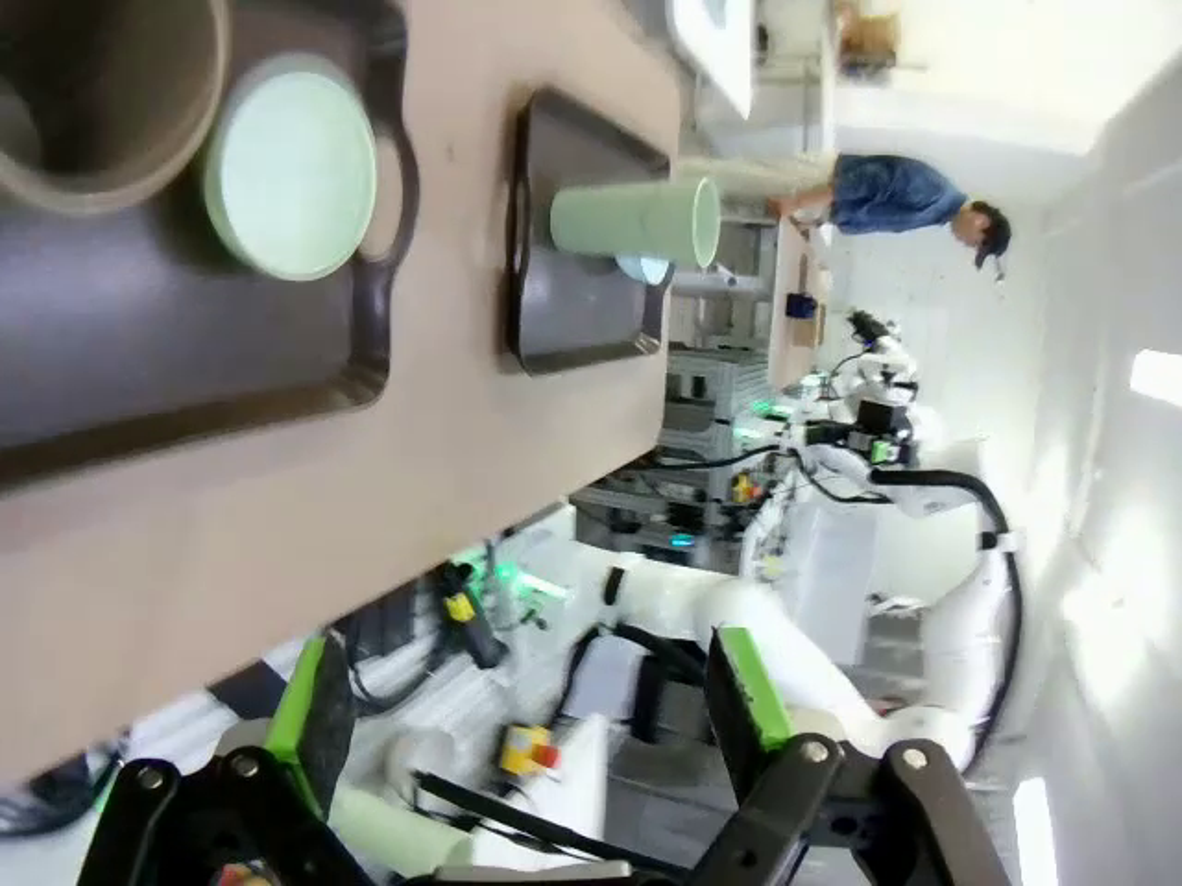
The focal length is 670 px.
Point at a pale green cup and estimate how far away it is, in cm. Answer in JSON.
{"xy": [638, 220], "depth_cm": 60.9}
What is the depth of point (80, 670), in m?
0.288
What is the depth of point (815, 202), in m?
2.331
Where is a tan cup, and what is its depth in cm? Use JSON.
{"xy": [102, 95], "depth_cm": 18.7}
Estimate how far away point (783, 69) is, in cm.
338.1
